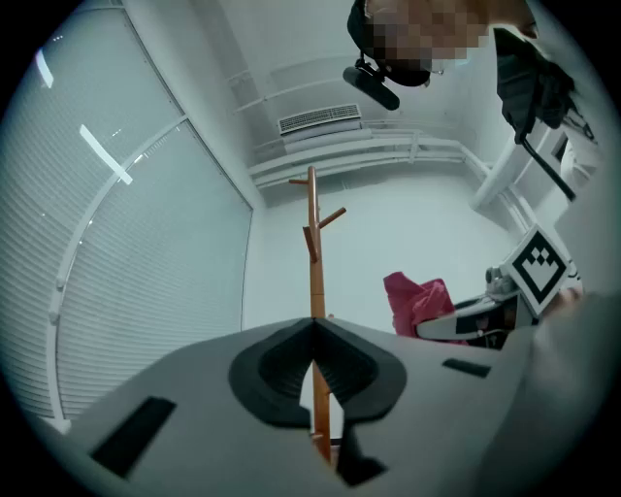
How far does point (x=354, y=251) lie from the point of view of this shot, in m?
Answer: 1.180 meters
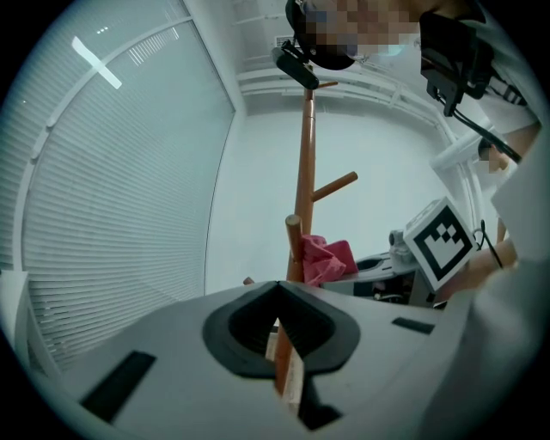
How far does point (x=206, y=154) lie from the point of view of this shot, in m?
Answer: 0.769 meters
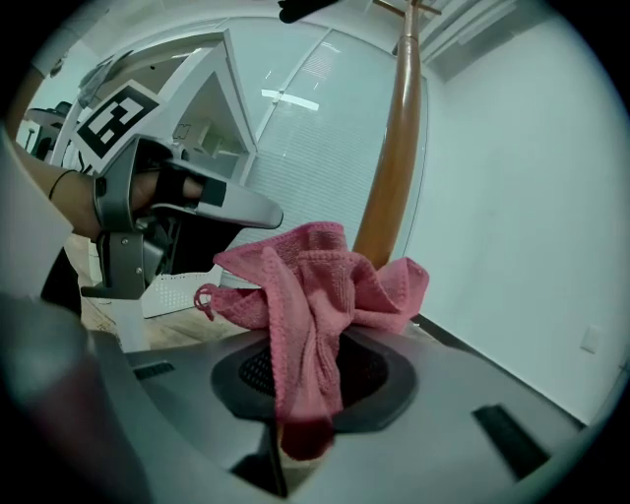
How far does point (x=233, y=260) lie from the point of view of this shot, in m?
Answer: 0.094 meters
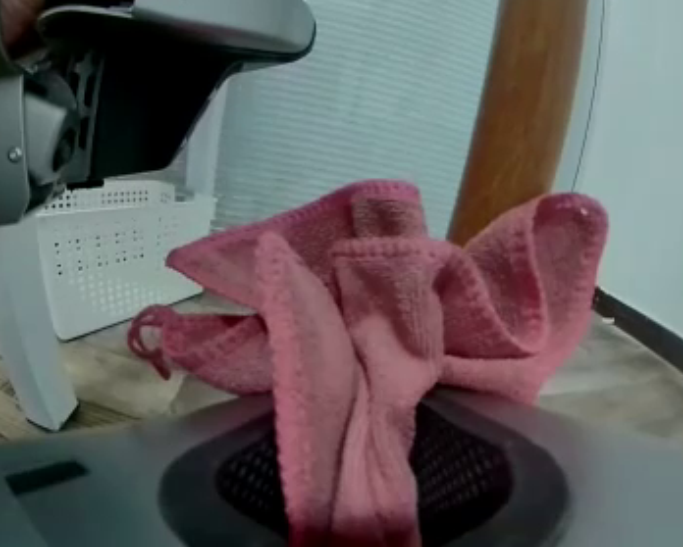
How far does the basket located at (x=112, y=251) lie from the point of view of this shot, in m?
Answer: 0.372 meters
